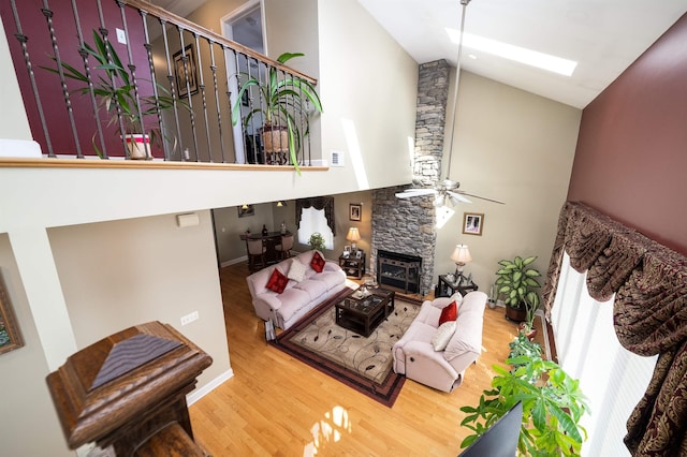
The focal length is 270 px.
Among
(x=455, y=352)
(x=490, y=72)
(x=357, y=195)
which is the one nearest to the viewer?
(x=455, y=352)

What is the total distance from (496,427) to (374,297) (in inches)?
149

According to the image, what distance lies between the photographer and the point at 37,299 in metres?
1.23

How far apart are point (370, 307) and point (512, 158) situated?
11.9ft

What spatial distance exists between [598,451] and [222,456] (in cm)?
323

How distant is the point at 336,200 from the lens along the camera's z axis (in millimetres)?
7148

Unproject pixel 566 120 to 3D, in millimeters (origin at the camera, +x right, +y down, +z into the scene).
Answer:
(3513, -1701, 4191)

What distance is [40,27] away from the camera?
2342mm

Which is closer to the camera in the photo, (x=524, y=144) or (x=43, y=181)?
(x=43, y=181)

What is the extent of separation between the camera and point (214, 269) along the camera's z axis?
3.29 meters

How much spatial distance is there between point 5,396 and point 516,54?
18.6ft

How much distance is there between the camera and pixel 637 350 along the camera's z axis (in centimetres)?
126

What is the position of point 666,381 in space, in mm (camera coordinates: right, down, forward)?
(1323, 627, 1090)

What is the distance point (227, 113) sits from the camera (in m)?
4.43

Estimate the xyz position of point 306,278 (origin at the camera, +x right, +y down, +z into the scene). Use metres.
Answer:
(-0.80, 1.07, 5.71)

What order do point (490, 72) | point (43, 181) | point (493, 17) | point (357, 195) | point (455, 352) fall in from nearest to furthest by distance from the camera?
point (43, 181), point (493, 17), point (455, 352), point (490, 72), point (357, 195)

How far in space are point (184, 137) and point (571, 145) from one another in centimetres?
666

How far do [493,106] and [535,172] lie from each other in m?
1.36

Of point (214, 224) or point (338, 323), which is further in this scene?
point (214, 224)

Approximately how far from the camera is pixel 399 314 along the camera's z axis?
5.08 meters

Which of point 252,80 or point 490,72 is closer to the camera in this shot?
point 252,80

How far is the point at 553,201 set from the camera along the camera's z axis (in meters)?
4.49

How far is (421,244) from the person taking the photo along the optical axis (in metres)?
5.63
